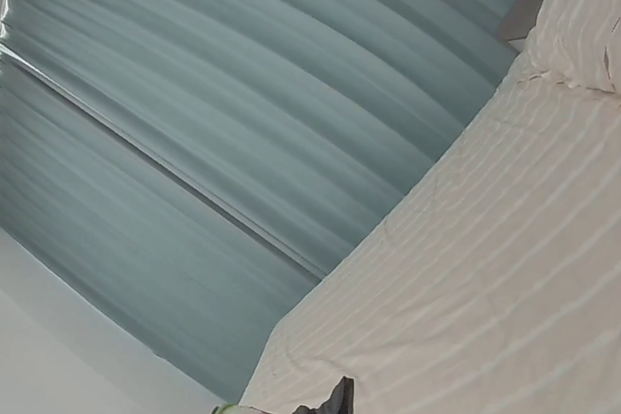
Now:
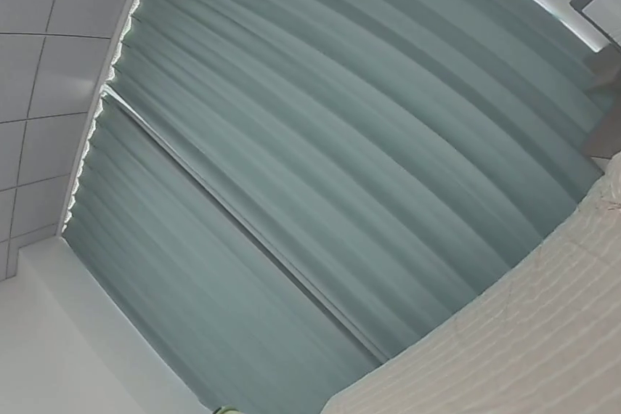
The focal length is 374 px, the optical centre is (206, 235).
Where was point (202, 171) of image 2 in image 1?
[108, 114]
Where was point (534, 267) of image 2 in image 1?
[459, 154]
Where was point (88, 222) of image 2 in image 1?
[7, 192]
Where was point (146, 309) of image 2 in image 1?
[82, 270]
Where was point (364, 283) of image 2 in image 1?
[290, 202]
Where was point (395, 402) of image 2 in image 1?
[332, 316]
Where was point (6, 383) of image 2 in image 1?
out of view
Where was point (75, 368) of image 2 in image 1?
[24, 344]
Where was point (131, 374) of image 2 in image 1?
[79, 338]
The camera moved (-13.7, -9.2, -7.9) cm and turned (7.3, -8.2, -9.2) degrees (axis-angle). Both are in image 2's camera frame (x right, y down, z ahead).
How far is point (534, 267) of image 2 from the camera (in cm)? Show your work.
Match in image 1: (459, 154)
Lens distortion: too large to triangulate
Depth by eye ≈ 97.6 cm
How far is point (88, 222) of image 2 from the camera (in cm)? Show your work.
Match in image 1: (7, 192)
Lens distortion: too large to triangulate
Depth by eye ≈ 318.3 cm
